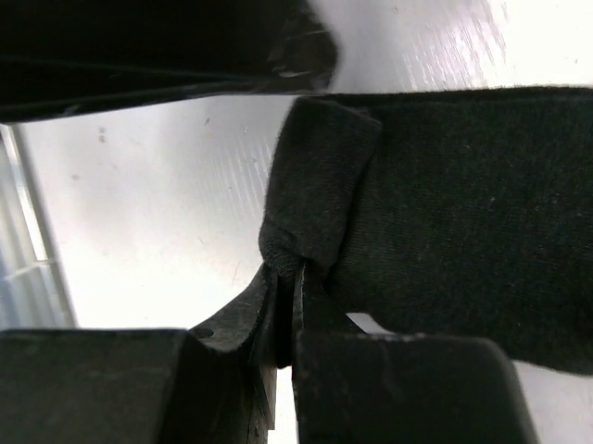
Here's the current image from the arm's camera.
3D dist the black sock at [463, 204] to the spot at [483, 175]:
0.012 m.
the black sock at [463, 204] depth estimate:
0.127 m.
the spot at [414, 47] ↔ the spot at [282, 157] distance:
0.063 m.
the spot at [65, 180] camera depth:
0.248 m.
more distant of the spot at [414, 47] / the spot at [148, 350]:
The spot at [414, 47].
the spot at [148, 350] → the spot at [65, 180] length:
0.265 m.
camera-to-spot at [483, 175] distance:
0.123 m.
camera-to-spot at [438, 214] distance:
0.131 m.
